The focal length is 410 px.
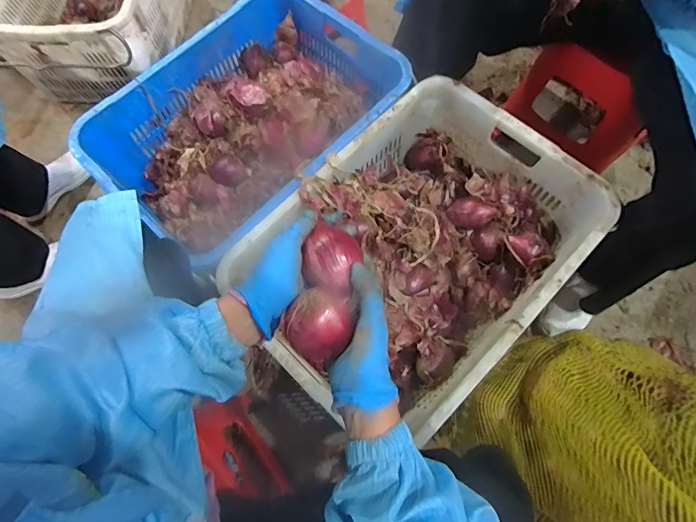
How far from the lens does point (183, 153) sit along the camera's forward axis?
858 mm

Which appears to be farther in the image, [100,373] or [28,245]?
[28,245]

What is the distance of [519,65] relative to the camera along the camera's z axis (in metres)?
1.195

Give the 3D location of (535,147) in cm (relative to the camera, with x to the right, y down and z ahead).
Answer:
(33.9, -20.7, 75.5)

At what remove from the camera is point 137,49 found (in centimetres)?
95.0

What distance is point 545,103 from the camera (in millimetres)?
1189

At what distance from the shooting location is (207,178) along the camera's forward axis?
2.832 ft

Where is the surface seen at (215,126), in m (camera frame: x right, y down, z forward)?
(-0.285, -0.287, 0.854)

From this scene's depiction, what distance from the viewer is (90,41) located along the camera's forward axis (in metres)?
0.909

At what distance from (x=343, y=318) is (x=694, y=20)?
656mm

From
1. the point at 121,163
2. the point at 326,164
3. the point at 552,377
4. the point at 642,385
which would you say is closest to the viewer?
the point at 642,385

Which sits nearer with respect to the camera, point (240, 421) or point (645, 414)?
point (645, 414)

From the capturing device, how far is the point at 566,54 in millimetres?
894

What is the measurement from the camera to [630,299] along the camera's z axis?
96.9cm

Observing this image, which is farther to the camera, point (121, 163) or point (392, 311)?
point (121, 163)

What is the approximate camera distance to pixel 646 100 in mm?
700

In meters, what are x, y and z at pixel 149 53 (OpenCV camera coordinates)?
(-0.504, -0.525, 1.002)

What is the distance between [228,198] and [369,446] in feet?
2.106

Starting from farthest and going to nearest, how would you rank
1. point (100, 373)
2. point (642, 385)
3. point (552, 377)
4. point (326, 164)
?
point (326, 164) > point (552, 377) > point (642, 385) > point (100, 373)

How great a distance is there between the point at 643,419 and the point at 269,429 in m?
0.679

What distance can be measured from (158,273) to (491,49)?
31.10 inches

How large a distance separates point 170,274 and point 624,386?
0.705m

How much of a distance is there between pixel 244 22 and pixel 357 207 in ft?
1.734
